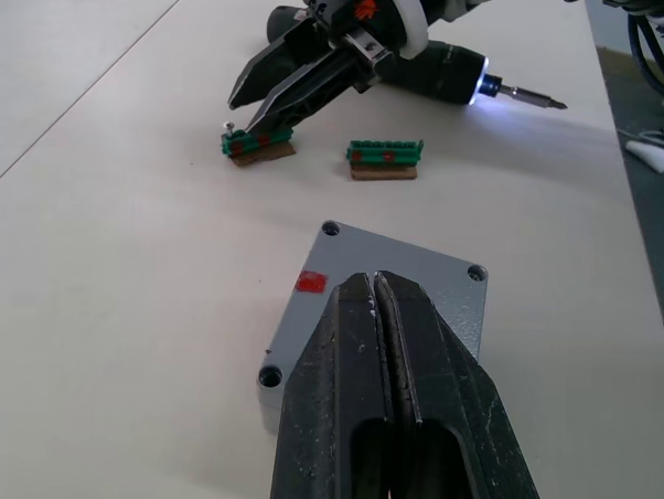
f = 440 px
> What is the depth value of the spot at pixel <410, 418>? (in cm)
5.7 centimetres
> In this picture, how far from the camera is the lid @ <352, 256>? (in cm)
17.2 centimetres
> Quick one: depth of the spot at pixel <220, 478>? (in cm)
15.7 centimetres
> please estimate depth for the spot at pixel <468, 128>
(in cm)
30.3 centimetres
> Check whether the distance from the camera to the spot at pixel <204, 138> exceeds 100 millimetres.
Yes
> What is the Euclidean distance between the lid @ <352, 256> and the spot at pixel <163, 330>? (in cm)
9.2 centimetres
